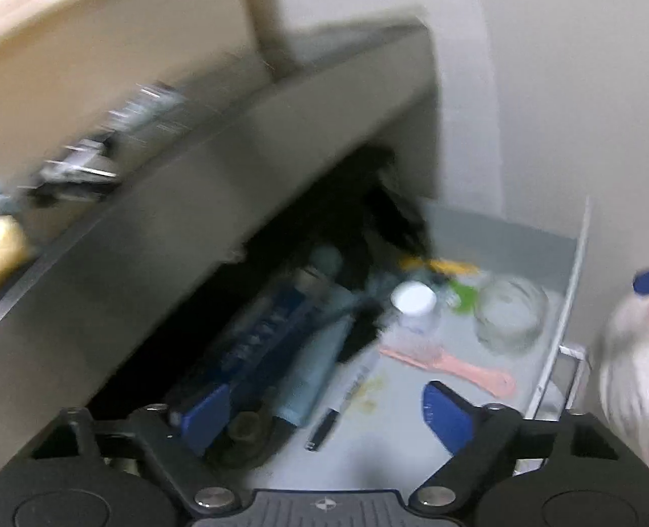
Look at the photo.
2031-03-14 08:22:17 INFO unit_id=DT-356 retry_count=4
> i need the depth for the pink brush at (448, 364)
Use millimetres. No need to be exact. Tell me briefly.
Around 379 mm.
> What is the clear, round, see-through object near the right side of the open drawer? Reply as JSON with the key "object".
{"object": "clear glass or jar"}
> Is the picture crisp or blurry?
blurry
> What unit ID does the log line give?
DT-356
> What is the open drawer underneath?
a grey countertop
